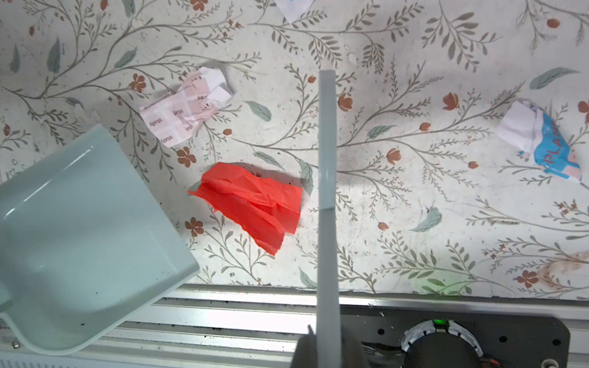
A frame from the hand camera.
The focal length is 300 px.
In camera coordinates, the red scrap at 258,198 has a depth of 274 mm.
Looking at the worktop at 461,64 and point 348,329, the one further back is point 348,329.
Seen from the camera, the dustpan at 68,244 lies at a depth of 259 mm.
From where the picture was taken, point 357,296 is about 268 mm away.
Point 587,324 is at a depth of 215 mm.
From the lens, point 275,324 is about 299 mm away.
